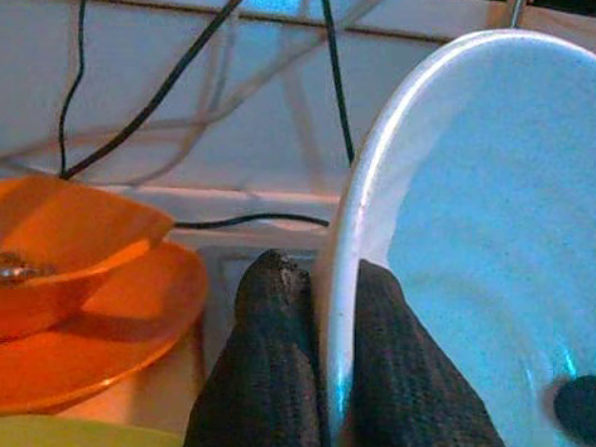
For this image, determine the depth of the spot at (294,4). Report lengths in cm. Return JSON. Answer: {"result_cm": 44.9}
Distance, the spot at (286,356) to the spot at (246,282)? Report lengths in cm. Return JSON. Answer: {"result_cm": 1.9}
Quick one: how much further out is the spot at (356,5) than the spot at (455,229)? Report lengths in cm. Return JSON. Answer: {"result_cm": 30.6}
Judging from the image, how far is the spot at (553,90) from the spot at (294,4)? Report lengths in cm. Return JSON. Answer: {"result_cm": 36.1}
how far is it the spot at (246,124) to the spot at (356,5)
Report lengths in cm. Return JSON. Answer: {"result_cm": 14.2}
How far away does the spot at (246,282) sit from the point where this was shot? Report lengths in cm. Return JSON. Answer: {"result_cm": 8.0}
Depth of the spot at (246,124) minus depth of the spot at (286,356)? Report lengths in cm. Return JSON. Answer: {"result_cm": 42.6}
